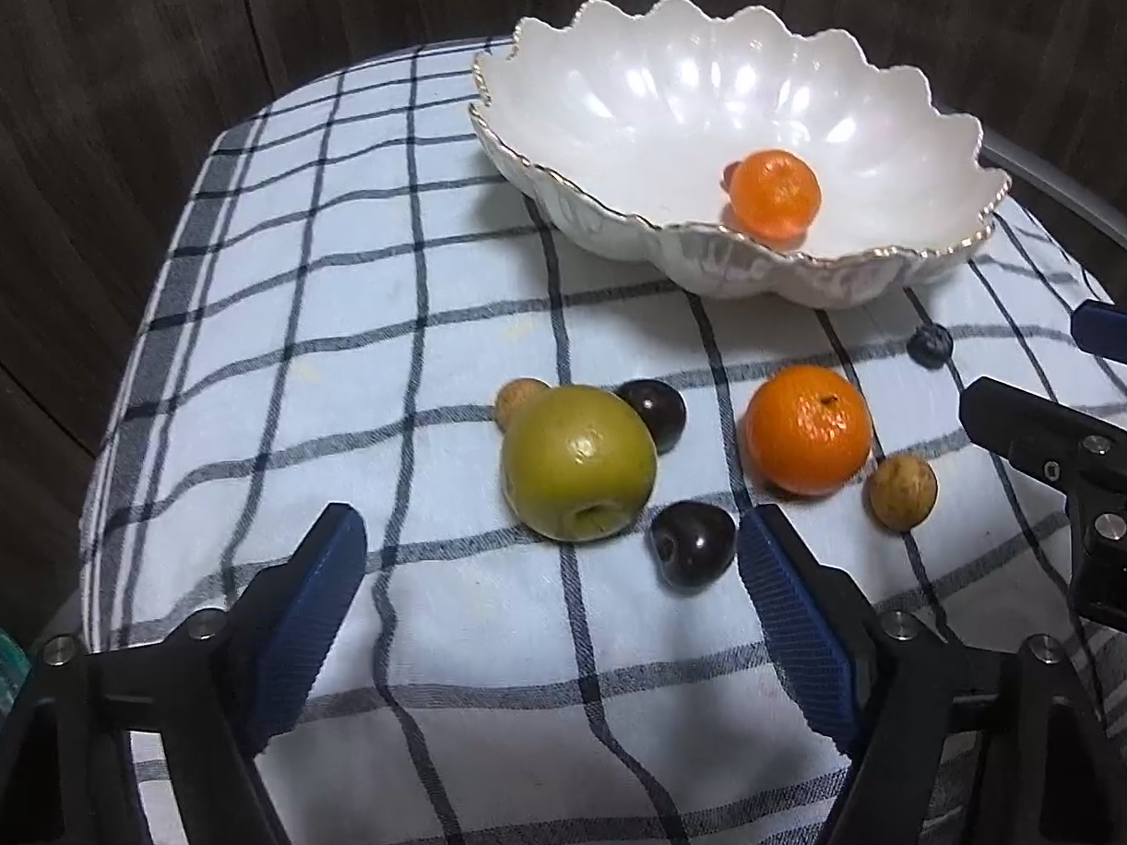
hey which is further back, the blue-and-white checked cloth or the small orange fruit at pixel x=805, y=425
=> The small orange fruit
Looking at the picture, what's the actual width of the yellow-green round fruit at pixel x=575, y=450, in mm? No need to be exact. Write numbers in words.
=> Forty-six millimetres
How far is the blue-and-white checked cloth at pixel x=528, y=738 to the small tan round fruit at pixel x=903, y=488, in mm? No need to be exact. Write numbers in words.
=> One hundred forty-five millimetres
